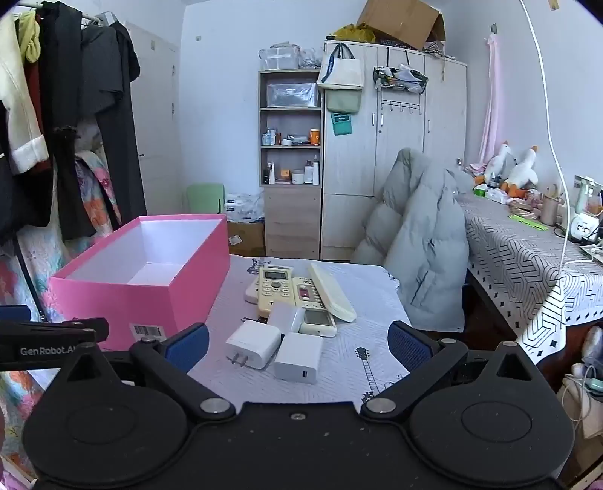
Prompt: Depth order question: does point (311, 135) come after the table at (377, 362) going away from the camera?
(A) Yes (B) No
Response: A

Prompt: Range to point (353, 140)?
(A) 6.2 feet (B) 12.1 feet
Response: A

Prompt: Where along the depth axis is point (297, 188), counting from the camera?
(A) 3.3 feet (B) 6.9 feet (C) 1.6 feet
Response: B

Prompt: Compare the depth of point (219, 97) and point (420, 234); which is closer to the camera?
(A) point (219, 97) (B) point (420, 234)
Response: B

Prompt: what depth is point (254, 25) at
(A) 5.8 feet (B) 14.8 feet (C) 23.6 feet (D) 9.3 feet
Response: A

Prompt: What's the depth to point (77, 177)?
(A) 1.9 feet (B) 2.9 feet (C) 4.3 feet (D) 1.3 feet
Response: B

